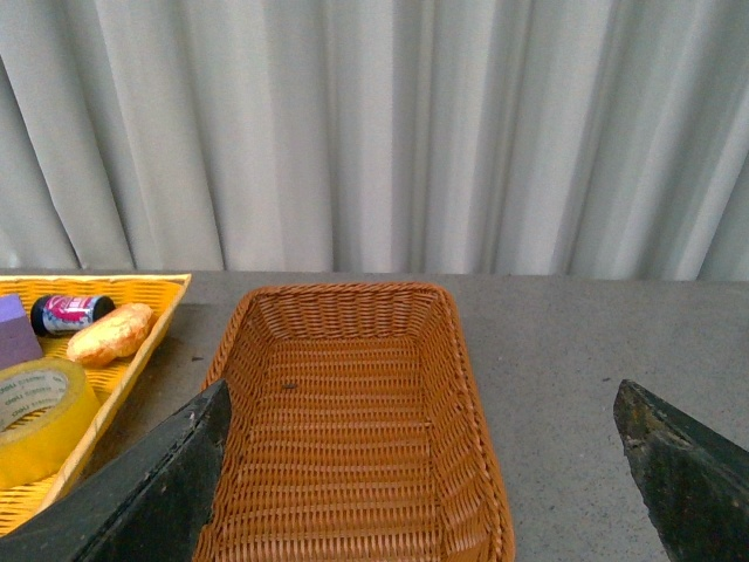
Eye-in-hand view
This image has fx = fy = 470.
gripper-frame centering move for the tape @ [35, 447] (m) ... 0.29 left, then 0.23 down
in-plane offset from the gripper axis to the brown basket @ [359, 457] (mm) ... 22 left, then 258 down
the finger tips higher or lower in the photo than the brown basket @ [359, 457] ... higher
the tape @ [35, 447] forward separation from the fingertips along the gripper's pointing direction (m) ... 0.19
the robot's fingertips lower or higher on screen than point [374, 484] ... higher
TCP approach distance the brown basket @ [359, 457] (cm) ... 20
